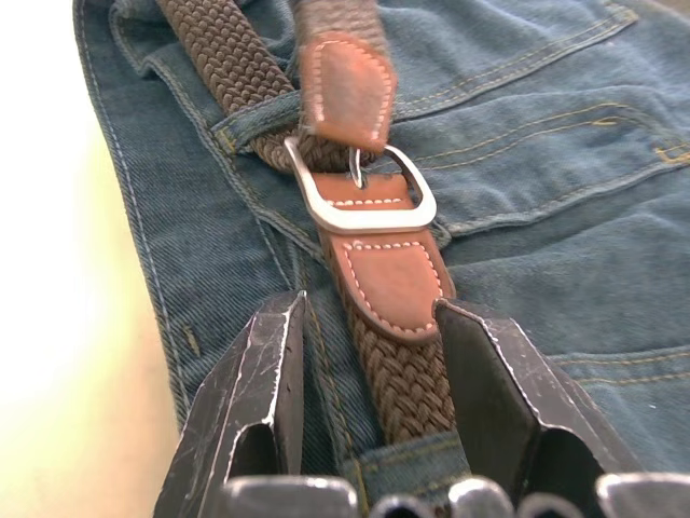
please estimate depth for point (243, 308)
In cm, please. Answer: ~11.9 centimeters
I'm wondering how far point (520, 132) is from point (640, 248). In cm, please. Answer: ~6.1 centimeters
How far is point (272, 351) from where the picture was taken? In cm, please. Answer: ~6.9 centimeters
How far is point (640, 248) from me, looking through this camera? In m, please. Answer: ~0.142 meters
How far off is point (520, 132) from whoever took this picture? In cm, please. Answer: ~16.8 centimeters
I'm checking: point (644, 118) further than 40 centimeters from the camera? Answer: no
